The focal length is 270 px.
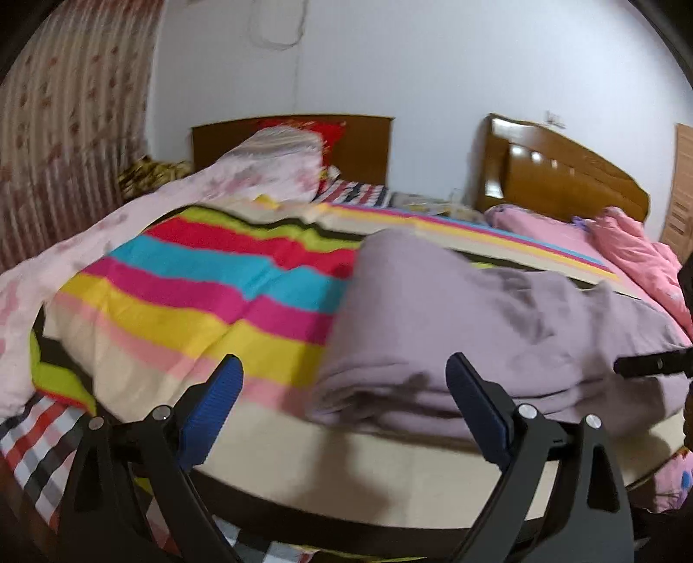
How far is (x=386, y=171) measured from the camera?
1.564 meters

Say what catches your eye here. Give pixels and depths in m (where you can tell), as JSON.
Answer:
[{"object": "plain white wall", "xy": [433, 60]}, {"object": "pleated curtain", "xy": [65, 129]}, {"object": "pale pink floral quilt", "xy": [243, 173], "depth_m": 1.214}, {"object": "dark wooden headboard", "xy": [364, 143], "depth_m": 1.487}, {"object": "glossy lighter headboard", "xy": [563, 177], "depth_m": 1.180}]

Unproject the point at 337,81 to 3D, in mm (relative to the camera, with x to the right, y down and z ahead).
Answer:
(-49, -1253, 1307)

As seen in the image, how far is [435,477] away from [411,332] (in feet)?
0.336

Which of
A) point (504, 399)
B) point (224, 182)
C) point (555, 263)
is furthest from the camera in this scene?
point (224, 182)

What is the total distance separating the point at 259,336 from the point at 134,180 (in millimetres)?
1929

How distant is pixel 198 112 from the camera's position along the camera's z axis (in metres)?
1.463

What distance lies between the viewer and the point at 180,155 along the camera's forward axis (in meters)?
1.650

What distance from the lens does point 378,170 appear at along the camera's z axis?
5.138 feet

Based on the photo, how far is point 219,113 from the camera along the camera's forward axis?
146.8 cm

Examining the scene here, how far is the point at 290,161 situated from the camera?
3.826 ft

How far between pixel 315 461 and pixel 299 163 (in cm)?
124.1

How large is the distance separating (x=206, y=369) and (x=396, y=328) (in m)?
0.150

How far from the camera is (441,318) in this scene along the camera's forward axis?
19.0 cm

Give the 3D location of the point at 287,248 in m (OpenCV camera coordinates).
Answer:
(-0.078, -0.048, 0.355)

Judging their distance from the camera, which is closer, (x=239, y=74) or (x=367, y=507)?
(x=367, y=507)

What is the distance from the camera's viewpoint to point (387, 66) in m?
1.210

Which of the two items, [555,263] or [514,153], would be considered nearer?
[555,263]
